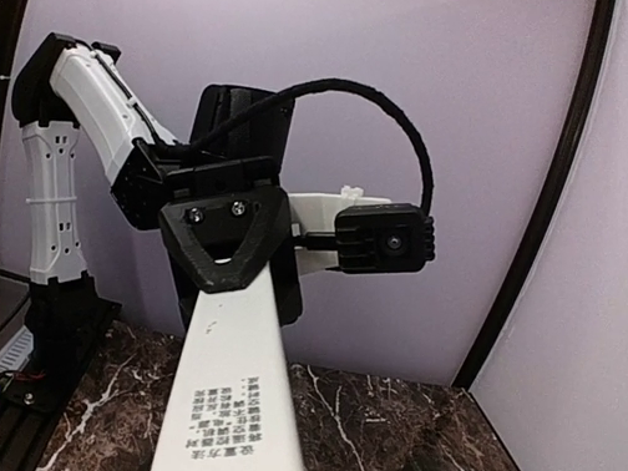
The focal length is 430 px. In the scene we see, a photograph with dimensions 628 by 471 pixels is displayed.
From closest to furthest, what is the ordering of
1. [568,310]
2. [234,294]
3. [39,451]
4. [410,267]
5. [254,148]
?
1. [234,294]
2. [410,267]
3. [254,148]
4. [39,451]
5. [568,310]

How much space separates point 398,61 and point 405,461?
2.038ft

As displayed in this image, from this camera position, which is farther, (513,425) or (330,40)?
(513,425)

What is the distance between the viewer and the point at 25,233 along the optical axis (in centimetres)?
65.0

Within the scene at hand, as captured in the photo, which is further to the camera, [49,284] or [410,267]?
[49,284]

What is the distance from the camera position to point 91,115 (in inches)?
14.27

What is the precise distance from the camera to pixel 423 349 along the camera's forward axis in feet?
2.731

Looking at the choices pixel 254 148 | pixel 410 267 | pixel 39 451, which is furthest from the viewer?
pixel 39 451

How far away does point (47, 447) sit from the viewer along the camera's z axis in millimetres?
375

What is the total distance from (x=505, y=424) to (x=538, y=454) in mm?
114

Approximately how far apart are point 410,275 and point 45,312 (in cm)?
60.6

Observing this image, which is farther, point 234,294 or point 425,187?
point 425,187

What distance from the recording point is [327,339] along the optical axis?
0.789 metres

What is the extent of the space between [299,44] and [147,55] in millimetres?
238

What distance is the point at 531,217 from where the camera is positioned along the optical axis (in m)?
0.782

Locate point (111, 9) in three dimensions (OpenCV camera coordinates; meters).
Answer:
(-0.312, -0.362, 0.558)

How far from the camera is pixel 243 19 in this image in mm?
597

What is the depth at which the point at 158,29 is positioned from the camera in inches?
22.90

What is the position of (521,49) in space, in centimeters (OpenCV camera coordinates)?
(38.2, -34.2, 67.3)

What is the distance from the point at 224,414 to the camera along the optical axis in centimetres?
8.1

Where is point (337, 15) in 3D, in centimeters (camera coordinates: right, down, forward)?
(4.0, -34.7, 61.5)

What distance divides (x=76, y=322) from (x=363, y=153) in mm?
500

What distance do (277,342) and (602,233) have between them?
711 millimetres
